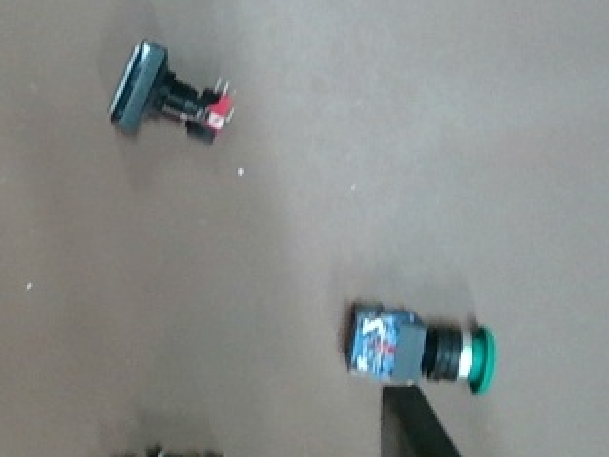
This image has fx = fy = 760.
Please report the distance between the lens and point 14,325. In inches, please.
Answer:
17.7 inches
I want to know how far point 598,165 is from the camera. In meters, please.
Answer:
0.454 meters
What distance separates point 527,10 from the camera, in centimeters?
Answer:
43.6 centimeters
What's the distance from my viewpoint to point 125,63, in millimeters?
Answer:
427 millimeters
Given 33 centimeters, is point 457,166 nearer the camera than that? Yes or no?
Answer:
no
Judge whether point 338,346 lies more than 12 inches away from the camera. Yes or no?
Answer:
yes
